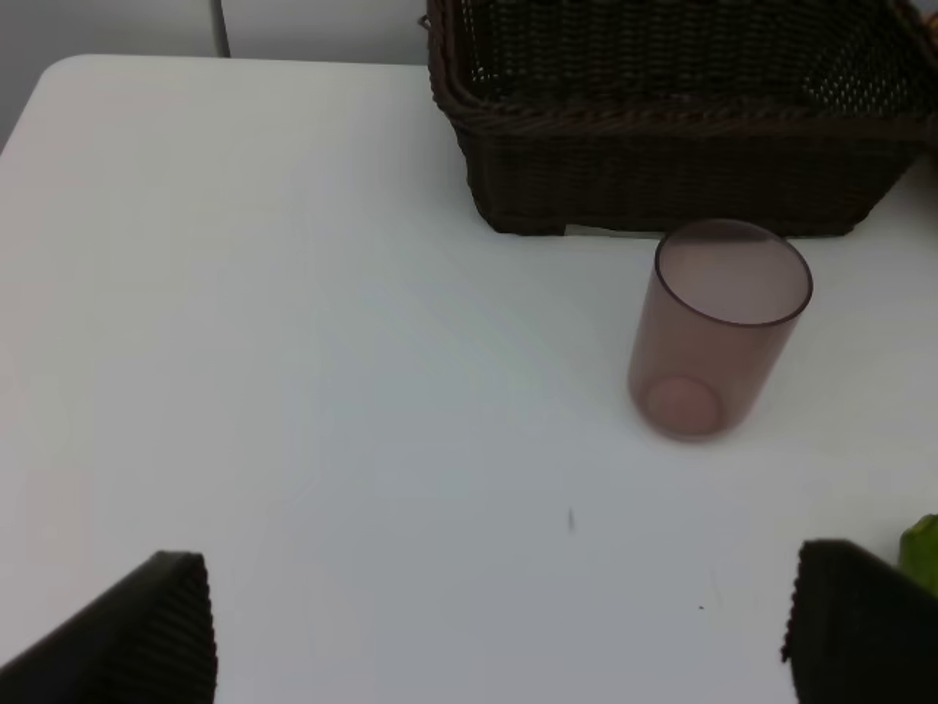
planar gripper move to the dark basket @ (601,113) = 6 cm right; 1 cm up
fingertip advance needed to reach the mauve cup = 30 cm
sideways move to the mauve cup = 12 cm right
